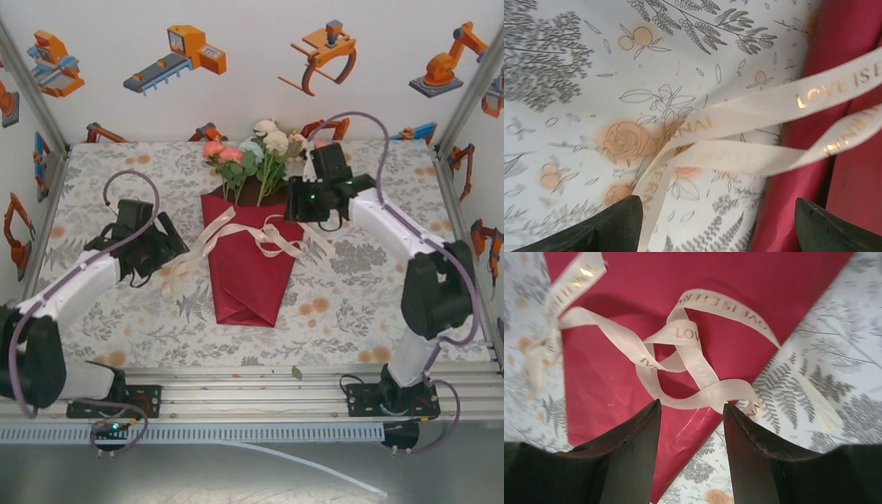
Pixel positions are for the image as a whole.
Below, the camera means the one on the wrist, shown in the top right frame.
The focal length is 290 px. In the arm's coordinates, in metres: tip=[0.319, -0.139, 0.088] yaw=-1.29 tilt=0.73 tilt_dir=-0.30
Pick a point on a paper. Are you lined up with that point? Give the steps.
Paper: at (846, 173)
Going straight down, the gripper lands at: (675, 168)
Offset right in the picture ≈ 0.134 m
Offset up in the picture ≈ -0.013 m
Picture right, in the arm's axes = (cos(yaw), sin(yaw)) = (cos(-1.29), sin(-1.29)) = (0.277, -0.961)
Picture up, in the arm's axes = (-sin(yaw), cos(yaw)) = (0.961, 0.277)
Move = offset right · picture right + offset up · picture up = 0.134 · (0.277, -0.961) + (-0.013) · (0.961, 0.277) = (0.025, -0.132) m
Goal = tip + move = (0.319, -0.139) + (0.025, -0.132) = (0.344, -0.271) m
Length of the move = √(0.025² + (-0.132)²) = 0.134 m
Lined up (within 0.02 m)? 0.134 ≥ 0.02, so no
